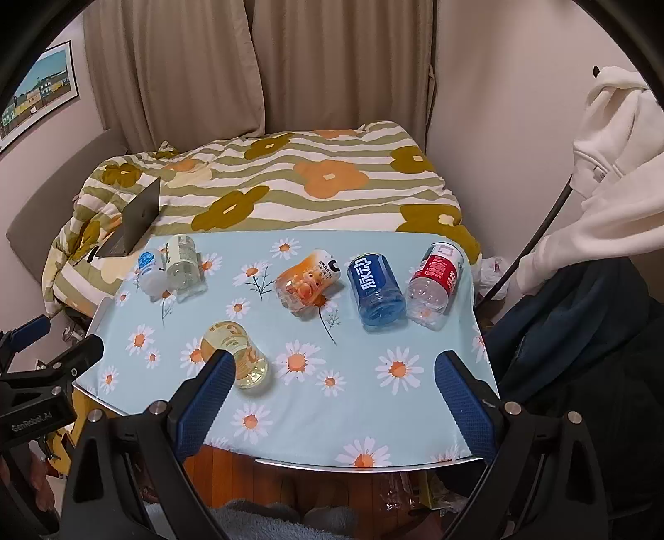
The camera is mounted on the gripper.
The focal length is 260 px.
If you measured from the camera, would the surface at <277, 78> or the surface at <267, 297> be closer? The surface at <267, 297> is in front.
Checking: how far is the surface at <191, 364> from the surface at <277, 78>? Close to 1513 mm.
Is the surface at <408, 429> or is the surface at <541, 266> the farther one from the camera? I think the surface at <408, 429>.
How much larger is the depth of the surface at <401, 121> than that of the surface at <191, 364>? It's 996 mm farther away.
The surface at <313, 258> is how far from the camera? About 365 mm from the camera.
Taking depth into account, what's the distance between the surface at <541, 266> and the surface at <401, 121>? About 1498 mm, straight-line.
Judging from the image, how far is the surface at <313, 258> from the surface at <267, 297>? 98 mm
